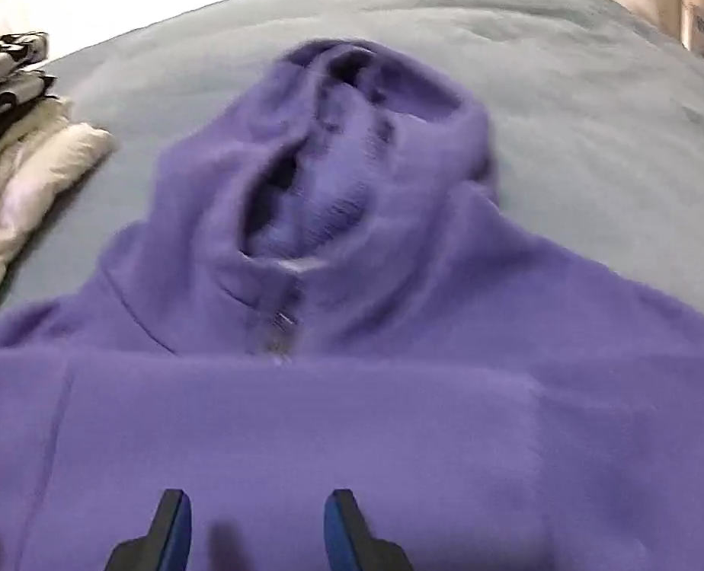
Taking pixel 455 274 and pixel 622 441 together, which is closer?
pixel 622 441

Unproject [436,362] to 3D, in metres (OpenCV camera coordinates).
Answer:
(0.036, 0.031, 0.195)

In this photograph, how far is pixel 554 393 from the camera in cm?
17.5

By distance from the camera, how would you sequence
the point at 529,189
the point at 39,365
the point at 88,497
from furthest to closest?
1. the point at 529,189
2. the point at 39,365
3. the point at 88,497

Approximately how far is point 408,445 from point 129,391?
0.383ft

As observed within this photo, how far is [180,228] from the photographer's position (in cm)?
24.0

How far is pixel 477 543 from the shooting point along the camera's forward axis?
0.12 metres

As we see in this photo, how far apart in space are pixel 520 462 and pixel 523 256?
108mm

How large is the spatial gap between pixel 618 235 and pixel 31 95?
463 millimetres

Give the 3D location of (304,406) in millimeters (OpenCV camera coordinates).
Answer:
(-17, 45, 168)

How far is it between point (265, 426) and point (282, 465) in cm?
1.8

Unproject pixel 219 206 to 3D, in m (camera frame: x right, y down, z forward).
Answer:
(-0.068, -0.043, 0.240)

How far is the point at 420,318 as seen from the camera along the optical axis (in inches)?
8.30

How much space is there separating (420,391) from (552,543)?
75 mm

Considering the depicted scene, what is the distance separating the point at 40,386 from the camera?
7.33 inches

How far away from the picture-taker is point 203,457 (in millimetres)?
155

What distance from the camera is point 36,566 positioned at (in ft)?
0.41

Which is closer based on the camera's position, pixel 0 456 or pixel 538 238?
pixel 0 456

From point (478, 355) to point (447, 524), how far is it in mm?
81

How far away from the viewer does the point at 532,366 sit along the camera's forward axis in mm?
186

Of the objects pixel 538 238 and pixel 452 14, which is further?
pixel 452 14

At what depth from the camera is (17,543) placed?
132 millimetres

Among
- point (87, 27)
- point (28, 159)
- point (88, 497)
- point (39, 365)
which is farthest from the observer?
point (87, 27)
